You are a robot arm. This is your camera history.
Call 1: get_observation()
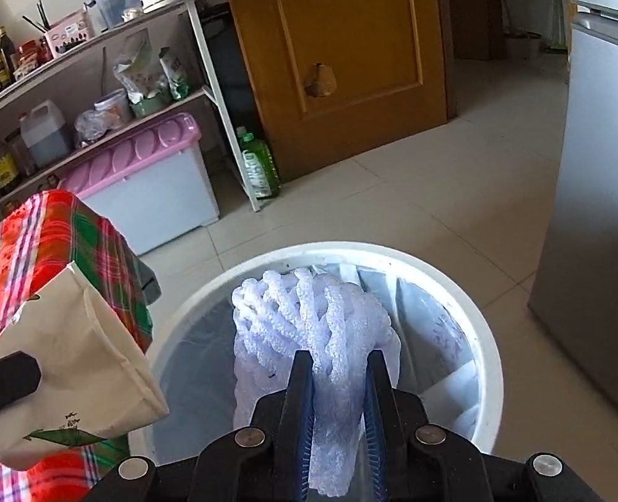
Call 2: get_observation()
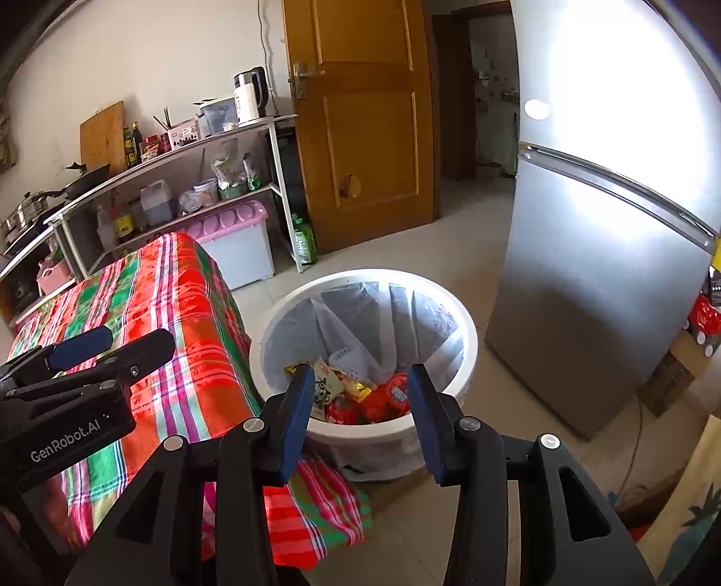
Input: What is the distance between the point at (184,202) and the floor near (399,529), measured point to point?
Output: 150.6 centimetres.
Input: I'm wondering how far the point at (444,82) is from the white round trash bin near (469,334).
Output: 281.0 centimetres.
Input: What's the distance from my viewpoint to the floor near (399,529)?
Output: 45.4 centimetres.
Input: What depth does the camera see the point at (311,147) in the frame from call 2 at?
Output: 110.6 centimetres.
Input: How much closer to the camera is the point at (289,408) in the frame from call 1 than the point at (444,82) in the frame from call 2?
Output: 184.7 centimetres.
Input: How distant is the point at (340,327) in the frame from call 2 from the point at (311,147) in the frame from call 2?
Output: 103.9 centimetres.
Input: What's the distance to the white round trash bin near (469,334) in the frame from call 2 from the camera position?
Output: 26.7 centimetres.
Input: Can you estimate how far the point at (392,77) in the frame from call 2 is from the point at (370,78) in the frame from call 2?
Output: 12.5 centimetres.
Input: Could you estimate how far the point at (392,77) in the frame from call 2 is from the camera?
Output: 103.1 centimetres.
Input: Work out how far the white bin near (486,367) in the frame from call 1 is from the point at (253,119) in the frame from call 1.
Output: 120.1 centimetres.
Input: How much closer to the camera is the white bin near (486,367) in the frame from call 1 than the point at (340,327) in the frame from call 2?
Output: 21.5 centimetres.
